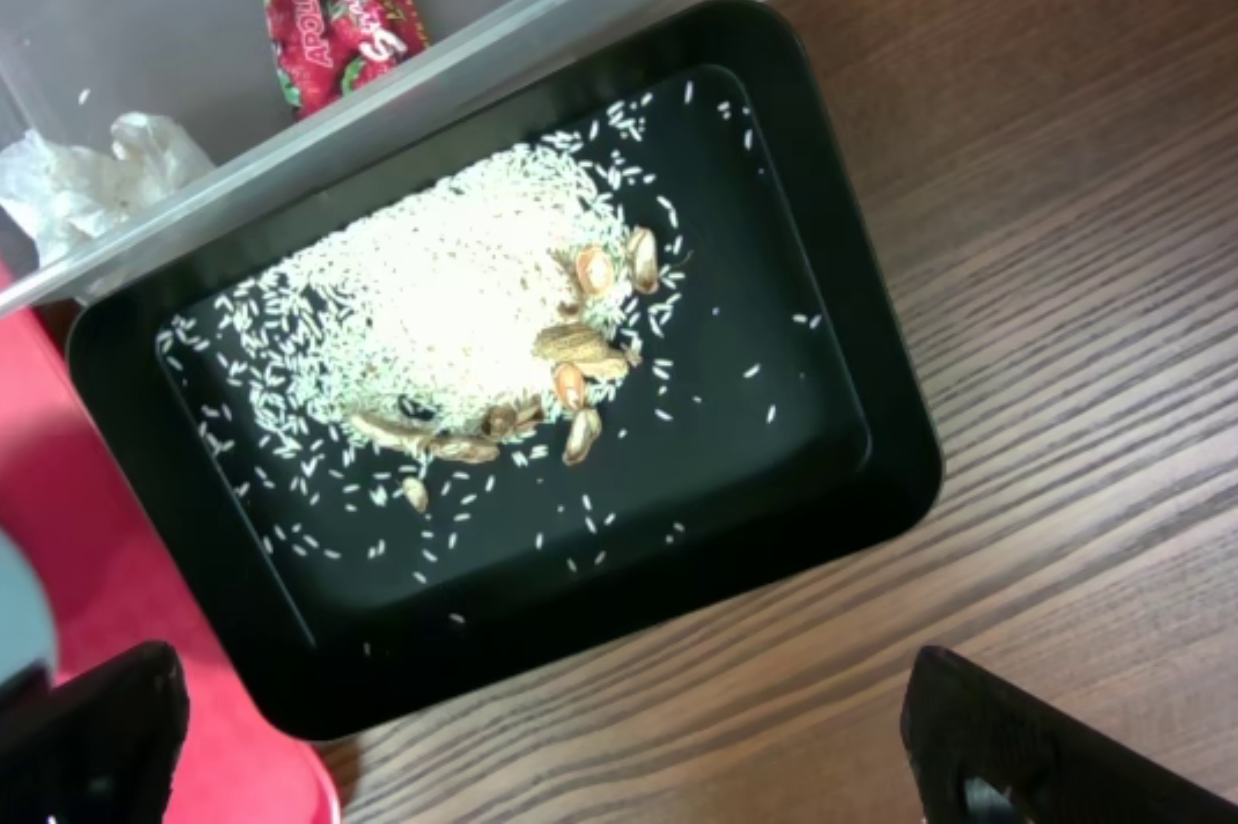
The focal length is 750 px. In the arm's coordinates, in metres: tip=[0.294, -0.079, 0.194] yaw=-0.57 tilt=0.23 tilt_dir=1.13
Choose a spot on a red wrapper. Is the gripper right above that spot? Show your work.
Red wrapper: at (348, 33)
Going straight down, the gripper lands at: (562, 394)
Gap right in the image ~ -0.075 m
Gap up in the image ~ 0.128 m
Image right, in the arm's axes = (cos(yaw), sin(yaw)) = (cos(-0.57), sin(-0.57)) = (0.842, -0.540)
Image up, in the arm's axes = (-sin(yaw), cos(yaw)) = (0.540, 0.842)
Move = gap right * image right + gap up * image up = -0.075 * (0.842, -0.540) + 0.128 * (0.540, 0.842) = (0.006, 0.148) m
Goal = tip + move = (0.294, -0.079) + (0.006, 0.148) = (0.300, 0.069) m
Length of the move = sqrt(0.006**2 + 0.148**2) = 0.148 m
Lined up (within 0.02 m)? 0.148 >= 0.02, so no
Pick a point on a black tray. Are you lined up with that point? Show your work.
Black tray: at (357, 642)
Going straight down, the gripper lands at: (562, 394)
Gap right in the image ~ -0.087 m
Gap up in the image ~ -0.111 m
Image right, in the arm's axes = (cos(yaw), sin(yaw)) = (cos(-0.57), sin(-0.57)) = (0.842, -0.540)
Image up, in the arm's axes = (-sin(yaw), cos(yaw)) = (0.540, 0.842)
Move = gap right * image right + gap up * image up = -0.087 * (0.842, -0.540) + (-0.111) * (0.540, 0.842) = (-0.133, -0.046) m
Goal = tip + move = (0.294, -0.079) + (-0.133, -0.046) = (0.161, -0.125) m
Length of the move = sqrt((-0.133)**2 + (-0.046)**2) = 0.141 m
Lined up (within 0.02 m)? 0.141 >= 0.02, so no
